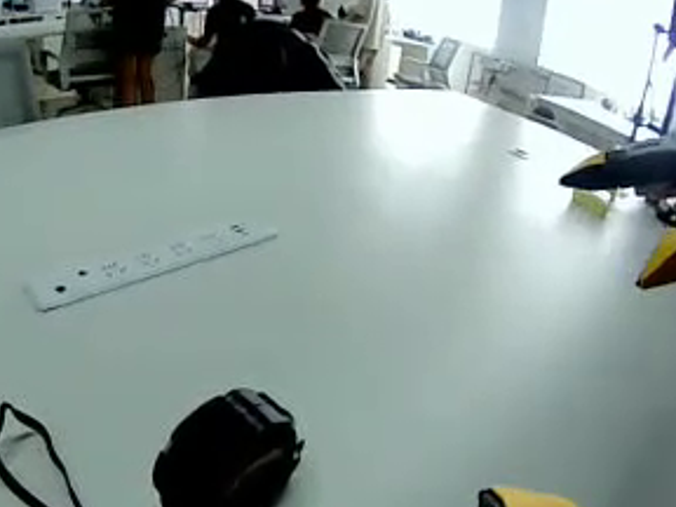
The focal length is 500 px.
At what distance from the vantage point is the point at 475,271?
63.3 centimetres

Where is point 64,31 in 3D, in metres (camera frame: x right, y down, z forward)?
(-1.555, -1.369, 2.420)

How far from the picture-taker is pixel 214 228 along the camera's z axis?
1.927 feet

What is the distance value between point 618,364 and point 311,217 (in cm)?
44.6

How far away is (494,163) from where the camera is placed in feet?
3.70

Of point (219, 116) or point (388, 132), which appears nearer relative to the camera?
point (219, 116)

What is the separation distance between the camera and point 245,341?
428 millimetres

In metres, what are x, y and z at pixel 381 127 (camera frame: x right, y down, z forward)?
(0.114, -0.303, 1.183)

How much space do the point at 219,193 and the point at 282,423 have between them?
473 millimetres

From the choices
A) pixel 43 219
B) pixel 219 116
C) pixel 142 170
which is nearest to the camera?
pixel 43 219

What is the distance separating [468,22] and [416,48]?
0.91 metres

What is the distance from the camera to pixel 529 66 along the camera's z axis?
4.97 meters

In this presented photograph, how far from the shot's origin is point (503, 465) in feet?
1.19

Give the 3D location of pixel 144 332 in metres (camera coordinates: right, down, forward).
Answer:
(-0.168, 0.069, 0.406)

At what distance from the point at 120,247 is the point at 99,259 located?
3.5 centimetres

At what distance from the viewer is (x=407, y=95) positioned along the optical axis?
166.0 cm

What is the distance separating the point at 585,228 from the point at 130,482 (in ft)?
2.93

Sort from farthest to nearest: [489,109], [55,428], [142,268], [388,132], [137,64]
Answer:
[137,64]
[489,109]
[388,132]
[142,268]
[55,428]

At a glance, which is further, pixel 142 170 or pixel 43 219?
pixel 142 170

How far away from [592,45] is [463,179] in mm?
4797

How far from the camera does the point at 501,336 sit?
0.52 m

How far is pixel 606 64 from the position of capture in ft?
14.52

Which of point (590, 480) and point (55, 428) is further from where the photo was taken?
point (590, 480)
